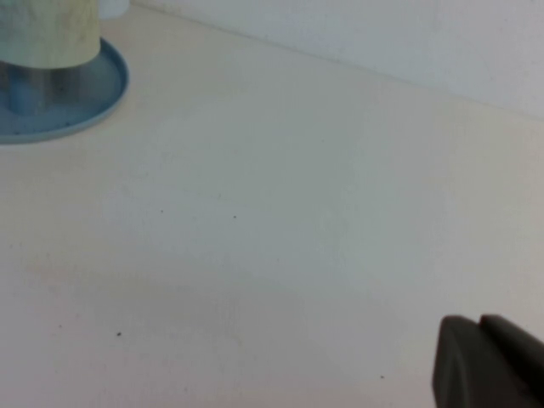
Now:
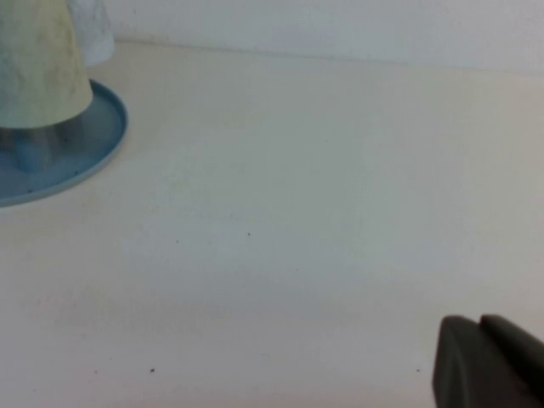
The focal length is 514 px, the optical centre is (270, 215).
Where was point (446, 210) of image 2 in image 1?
[429, 229]
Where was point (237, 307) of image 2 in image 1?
[212, 286]
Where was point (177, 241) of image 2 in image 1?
[160, 211]
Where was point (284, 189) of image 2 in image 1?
[275, 180]
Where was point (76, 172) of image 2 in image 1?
[67, 124]
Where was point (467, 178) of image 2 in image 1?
[453, 202]
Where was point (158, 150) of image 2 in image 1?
[155, 117]
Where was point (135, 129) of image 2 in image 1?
[134, 93]
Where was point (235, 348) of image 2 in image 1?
[204, 326]
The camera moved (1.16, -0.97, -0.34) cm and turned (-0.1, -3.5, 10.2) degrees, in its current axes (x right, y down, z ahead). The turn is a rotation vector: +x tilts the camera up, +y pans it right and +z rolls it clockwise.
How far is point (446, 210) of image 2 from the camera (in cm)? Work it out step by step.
Match in image 1: (429, 229)
Lens distortion: small
With the camera's turn undone = (429, 229) rotated by (0.1, 3.5, -10.2) degrees = (464, 197)
Disparity in x = 464 - 446 = 18 px
Pixels from centre = 464 - 270 = 194 px
Depth = (focal length * move right - pixels from centre * move ahead) / disparity = (514 * 1.16 - 194 * (-0.34)) / 18 = (596.24 - (-65.96)) / 18 = 662.2 / 18 = 36.8 cm
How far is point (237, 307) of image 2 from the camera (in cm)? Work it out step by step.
Match in image 1: (212, 286)
Lens distortion: small
With the camera's turn undone = (212, 286) rotated by (0.1, 3.5, -10.2) degrees = (257, 291)
Disparity in x = 257 - 237 = 20 px
Pixels from centre = 257 - 270 = -13 px
Depth = (focal length * move right - pixels from centre * move ahead) / disparity = (514 * 1.16 - (-13) * (-0.34)) / 20 = (596.24 - 4.42) / 20 = 591.82 / 20 = 29.6 cm
